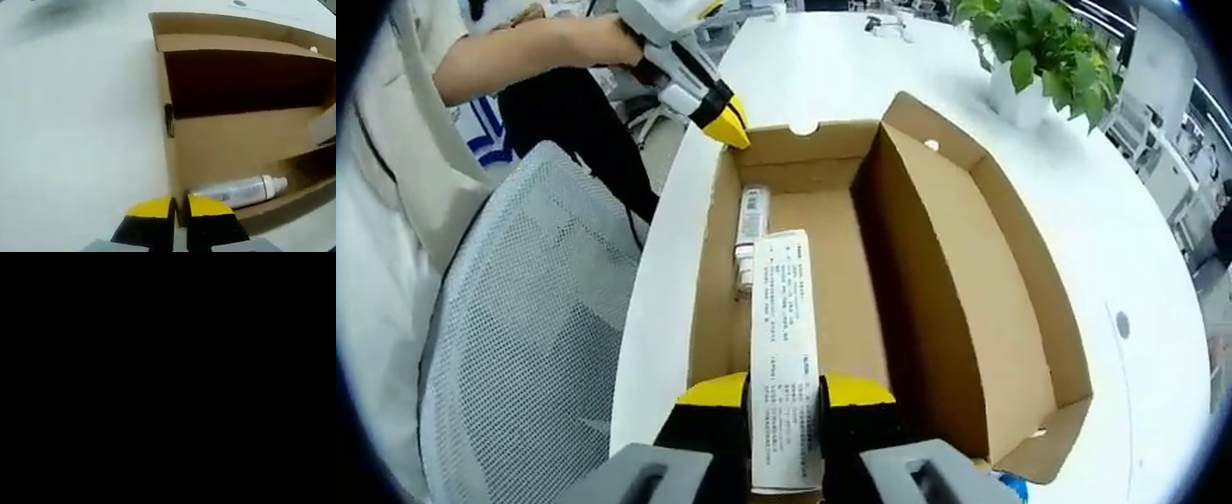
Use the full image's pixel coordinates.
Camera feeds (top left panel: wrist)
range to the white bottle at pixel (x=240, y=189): 6.5 in.
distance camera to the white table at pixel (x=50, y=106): 9.6 in.
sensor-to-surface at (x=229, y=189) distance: 6.6 in.
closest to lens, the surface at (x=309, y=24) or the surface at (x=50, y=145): The surface at (x=50, y=145).
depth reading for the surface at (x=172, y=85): 8.1 in.
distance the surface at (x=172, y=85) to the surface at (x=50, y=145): 7.1 in.
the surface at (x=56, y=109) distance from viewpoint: 9.5 in.
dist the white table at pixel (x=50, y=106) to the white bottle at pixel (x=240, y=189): 10.9 in.
